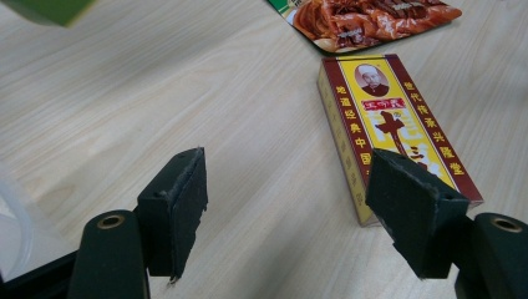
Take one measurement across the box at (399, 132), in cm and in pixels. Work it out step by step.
Actual size ≈ 6.3 cm
Endpoints: (337, 151), (436, 121)
Size in the image = √((436 − 337)² + (151 − 121)²) = 103 px
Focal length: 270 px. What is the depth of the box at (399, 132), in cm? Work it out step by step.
Depth = focal length × actual size ÷ size in the image = 270 × 6.3 ÷ 103 = 16.5 cm
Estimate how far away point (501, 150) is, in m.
0.18
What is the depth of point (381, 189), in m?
0.09
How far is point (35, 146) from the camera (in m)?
0.18
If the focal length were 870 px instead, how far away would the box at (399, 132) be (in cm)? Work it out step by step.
Depth = focal length × actual size ÷ size in the image = 870 × 6.3 ÷ 103 = 53.2 cm
